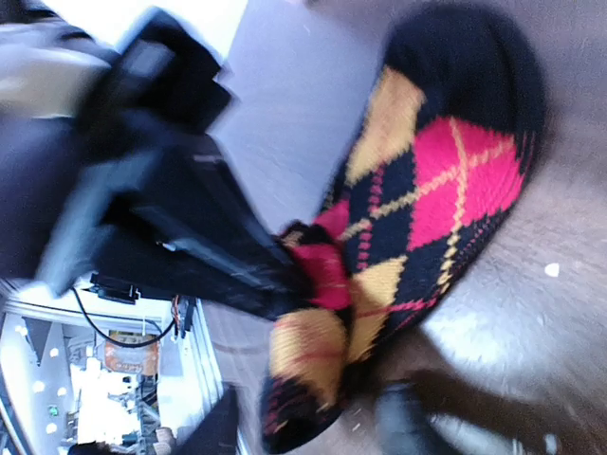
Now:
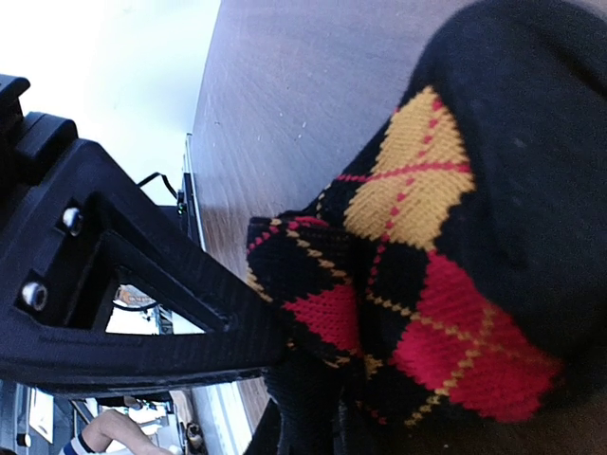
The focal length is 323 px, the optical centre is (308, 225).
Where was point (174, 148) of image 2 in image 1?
hidden
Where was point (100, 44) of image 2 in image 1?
hidden
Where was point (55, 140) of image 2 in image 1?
moved
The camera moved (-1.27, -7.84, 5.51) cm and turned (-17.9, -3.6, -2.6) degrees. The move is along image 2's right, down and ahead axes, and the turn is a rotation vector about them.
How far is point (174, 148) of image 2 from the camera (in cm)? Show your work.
Match in image 1: hidden, so can't triangulate
Depth ≈ 57.0 cm
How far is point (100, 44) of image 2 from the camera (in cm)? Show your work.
Match in image 1: hidden, so can't triangulate
Depth ≈ 39.1 cm
